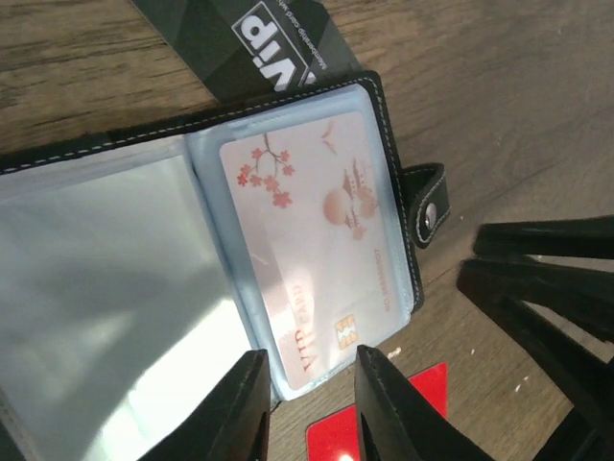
pixel (x=262, y=27) distance to camera = 12.1 cm
sensor-to-pixel (x=427, y=327) distance = 18.4 cm
pixel (x=145, y=124) depth from viewpoint = 10.7 cm
pixel (x=244, y=320) observed depth = 11.9 cm
